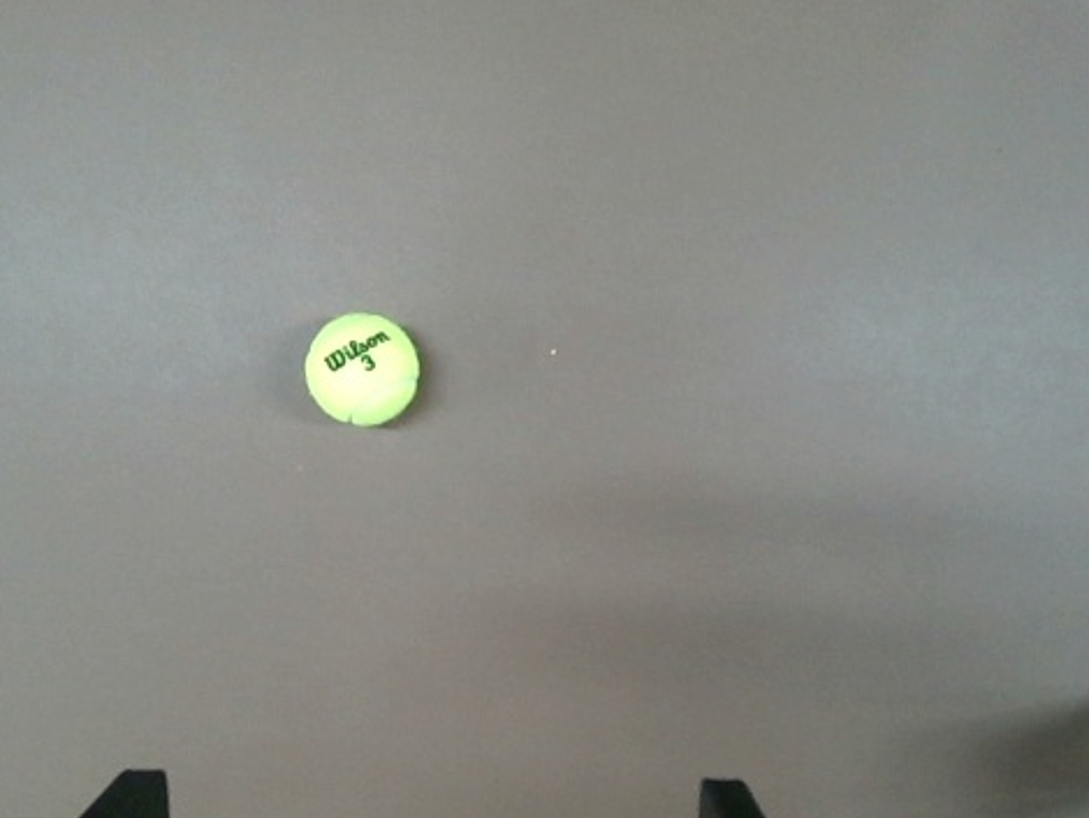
width of the tennis ball near (x=362, y=369) (centimeters)	7
the tennis ball near (x=362, y=369) distance to camera (centimeters)	53
